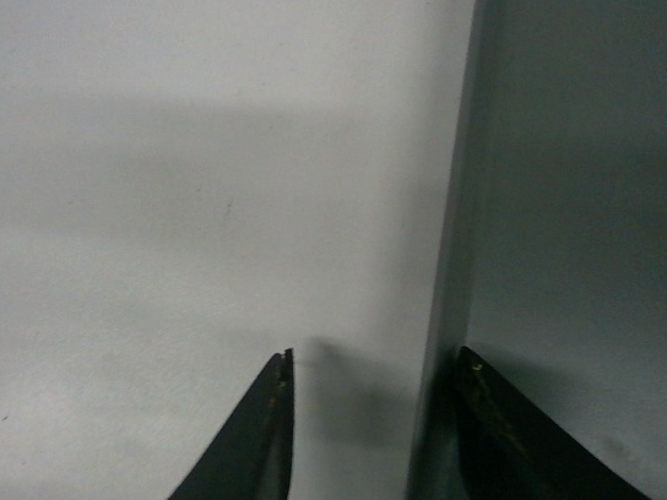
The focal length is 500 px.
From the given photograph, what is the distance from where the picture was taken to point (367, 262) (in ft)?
0.356

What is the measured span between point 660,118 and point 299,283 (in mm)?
85

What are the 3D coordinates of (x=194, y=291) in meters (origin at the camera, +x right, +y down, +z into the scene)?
(-0.034, 0.010, 0.120)

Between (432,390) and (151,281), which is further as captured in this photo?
(151,281)

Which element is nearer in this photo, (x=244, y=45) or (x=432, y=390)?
(x=432, y=390)

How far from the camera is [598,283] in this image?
0.102 metres

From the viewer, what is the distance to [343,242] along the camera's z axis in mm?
107

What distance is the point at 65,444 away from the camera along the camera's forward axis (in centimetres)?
11.4

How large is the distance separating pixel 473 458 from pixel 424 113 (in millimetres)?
74

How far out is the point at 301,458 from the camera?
0.108 m

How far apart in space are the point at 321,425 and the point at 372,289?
3.2 cm

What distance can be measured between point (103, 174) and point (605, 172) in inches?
4.69

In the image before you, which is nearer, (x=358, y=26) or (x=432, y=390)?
(x=432, y=390)

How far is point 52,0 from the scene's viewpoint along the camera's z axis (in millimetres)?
136

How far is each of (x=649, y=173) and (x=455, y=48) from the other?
50 millimetres

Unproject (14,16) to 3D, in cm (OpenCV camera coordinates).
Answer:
(-8.9, -6.5, 13.6)

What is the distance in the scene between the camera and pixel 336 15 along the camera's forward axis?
0.121 m

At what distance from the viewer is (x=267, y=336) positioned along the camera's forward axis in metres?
0.107

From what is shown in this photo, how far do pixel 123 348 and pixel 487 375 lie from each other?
0.273 feet

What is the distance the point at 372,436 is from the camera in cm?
10.7

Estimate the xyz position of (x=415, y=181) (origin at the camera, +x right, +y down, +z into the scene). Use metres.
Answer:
(0.019, -0.016, 0.116)
